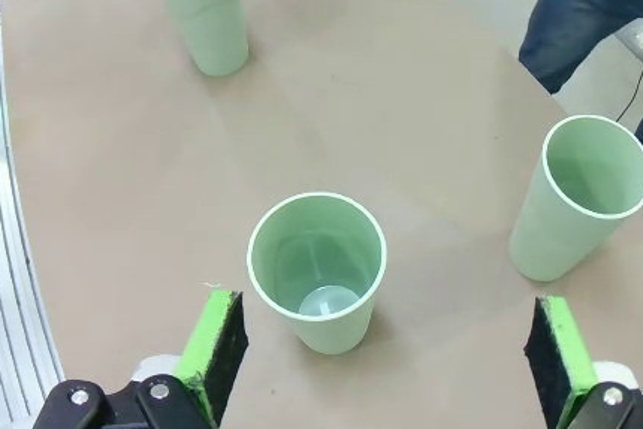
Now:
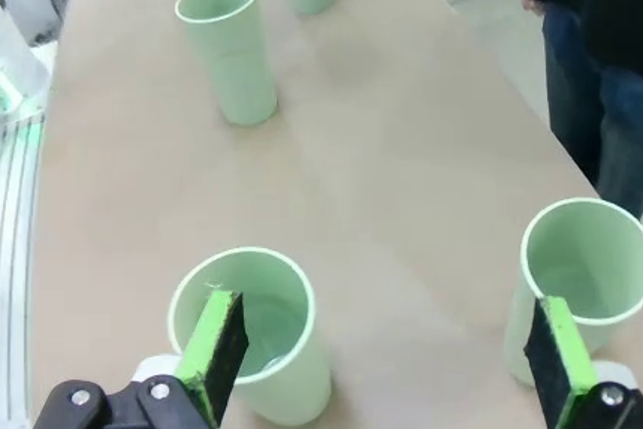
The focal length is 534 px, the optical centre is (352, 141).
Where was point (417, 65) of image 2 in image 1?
[377, 0]
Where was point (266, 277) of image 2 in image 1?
[317, 219]
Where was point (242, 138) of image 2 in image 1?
[222, 88]
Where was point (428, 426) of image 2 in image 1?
[459, 333]
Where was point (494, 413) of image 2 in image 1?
[513, 311]
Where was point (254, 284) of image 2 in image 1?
[303, 228]
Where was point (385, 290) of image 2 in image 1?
[393, 216]
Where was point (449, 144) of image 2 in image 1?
[423, 73]
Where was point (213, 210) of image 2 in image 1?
[209, 163]
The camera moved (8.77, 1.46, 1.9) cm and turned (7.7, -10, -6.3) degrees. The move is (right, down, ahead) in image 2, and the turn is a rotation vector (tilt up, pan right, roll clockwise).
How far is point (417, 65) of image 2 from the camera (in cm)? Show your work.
Same point in image 1: (377, 0)
Lens distortion: small
Corrected for the turn = (377, 0) rotated by (-7.7, 10, 6.3) degrees = (482, 81)
Parallax in x = 482 - 417 = 65 px
Pixels from centre = 482 - 352 = 130 px
Depth = (focal length · move right - pixels from centre · move ahead) / parallax = (534 · 8.77 - 130 · 1.9) / 65 = (4683.18 - 247) / 65 = 4436.18 / 65 = 68.2 cm
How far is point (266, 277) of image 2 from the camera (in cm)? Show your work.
Same point in image 1: (317, 219)
Lens distortion: small
Corrected for the turn = (317, 219) rotated by (-7.7, 10, 6.3) degrees = (398, 295)
Parallax in x = 398 - 266 = 132 px
Pixels from centre = 398 - 352 = 46 px
Depth = (focal length · move right - pixels from centre · move ahead) / parallax = (534 · 8.77 - 46 · 1.9) / 132 = (4683.18 - 87.4) / 132 = 4595.78 / 132 = 34.8 cm
